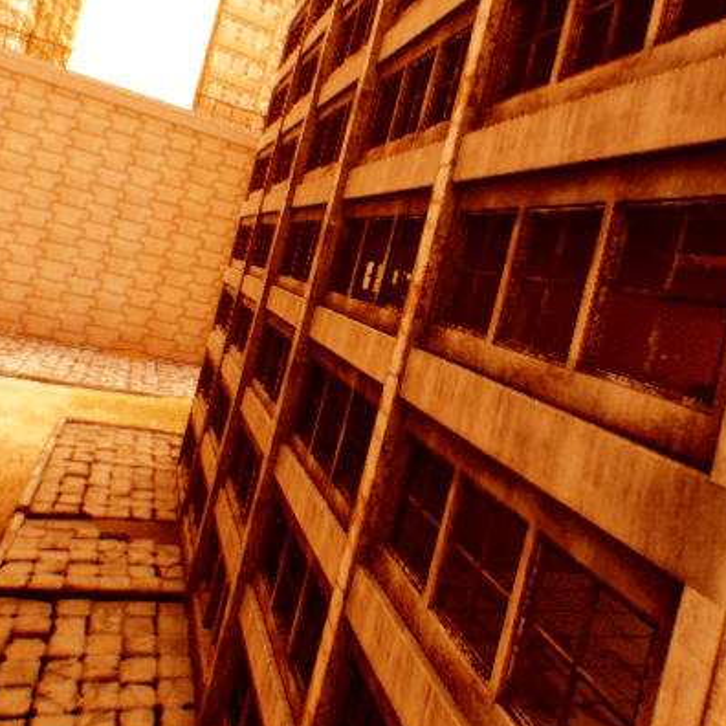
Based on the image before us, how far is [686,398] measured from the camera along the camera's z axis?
4195 mm

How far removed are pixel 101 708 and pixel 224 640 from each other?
3070 mm

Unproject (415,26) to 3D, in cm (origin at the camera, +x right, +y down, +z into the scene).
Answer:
(97, -631, 1010)

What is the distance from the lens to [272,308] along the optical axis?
1638 cm

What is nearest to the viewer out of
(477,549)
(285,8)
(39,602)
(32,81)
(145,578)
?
(477,549)

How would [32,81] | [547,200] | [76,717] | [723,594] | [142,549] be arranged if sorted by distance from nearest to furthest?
[723,594], [547,200], [76,717], [142,549], [32,81]

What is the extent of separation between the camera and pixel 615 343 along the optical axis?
2203 cm

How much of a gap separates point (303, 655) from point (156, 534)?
478 inches

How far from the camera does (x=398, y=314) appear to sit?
8.89m

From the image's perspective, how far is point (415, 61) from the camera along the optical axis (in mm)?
10166

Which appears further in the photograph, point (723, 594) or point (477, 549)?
point (477, 549)

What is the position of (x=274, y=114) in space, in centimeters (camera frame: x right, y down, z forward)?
(-399, -1130, 2527)

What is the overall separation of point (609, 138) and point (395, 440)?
4804 millimetres

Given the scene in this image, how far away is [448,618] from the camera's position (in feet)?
21.7

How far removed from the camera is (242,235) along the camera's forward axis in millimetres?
26037

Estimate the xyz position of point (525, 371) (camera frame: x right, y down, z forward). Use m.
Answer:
(1.63, 0.04, 5.86)

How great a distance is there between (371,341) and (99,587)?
12.8 meters

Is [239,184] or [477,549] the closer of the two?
[477,549]

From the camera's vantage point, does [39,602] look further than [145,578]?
No

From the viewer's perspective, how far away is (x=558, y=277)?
20284mm

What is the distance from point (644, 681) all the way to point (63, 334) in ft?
149

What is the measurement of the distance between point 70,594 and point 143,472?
9583 millimetres

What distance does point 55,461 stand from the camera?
25700 mm
